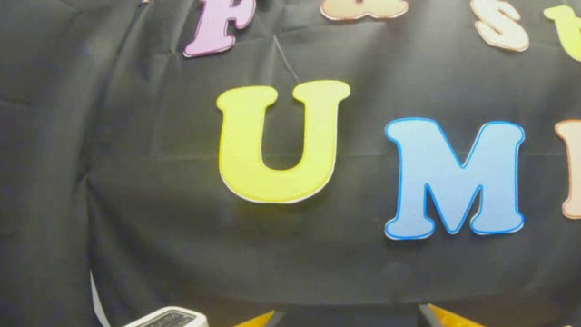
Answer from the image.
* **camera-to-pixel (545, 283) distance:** 47 cm.
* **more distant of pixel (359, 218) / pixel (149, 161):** Pixel (149, 161).
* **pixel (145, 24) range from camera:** 95 cm.
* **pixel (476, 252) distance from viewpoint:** 55 cm.
